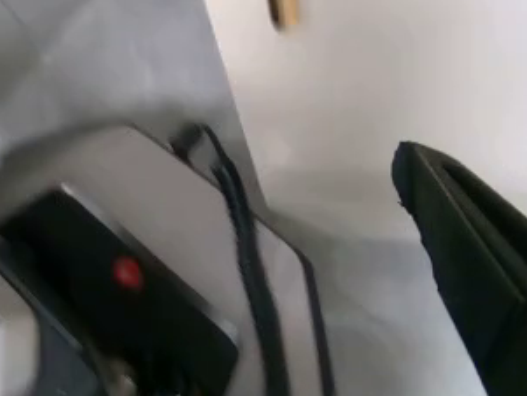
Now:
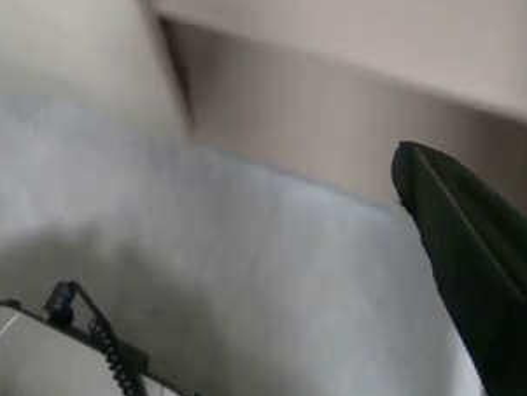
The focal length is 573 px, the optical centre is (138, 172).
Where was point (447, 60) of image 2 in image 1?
out of view
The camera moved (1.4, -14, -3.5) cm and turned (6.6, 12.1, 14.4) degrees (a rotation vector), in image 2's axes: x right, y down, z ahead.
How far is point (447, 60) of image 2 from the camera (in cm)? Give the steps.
Same point in image 1: out of view, so can't triangulate
Depth by eye ≈ 44.3 cm
